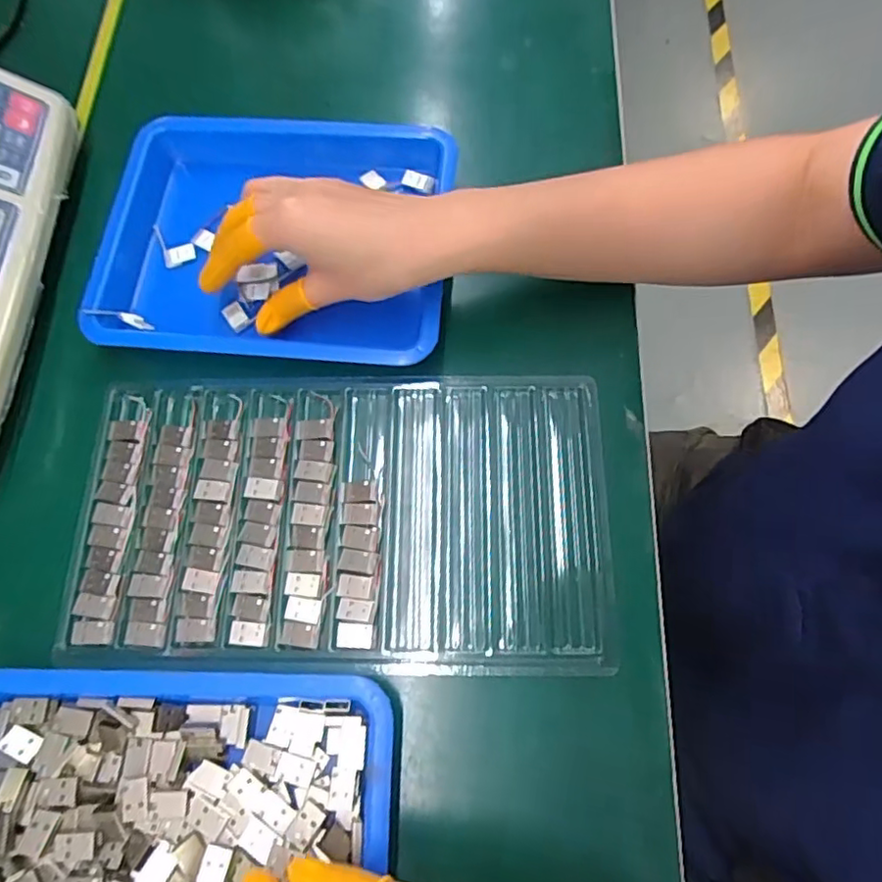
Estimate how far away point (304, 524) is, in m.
0.34
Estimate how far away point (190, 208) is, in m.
0.37
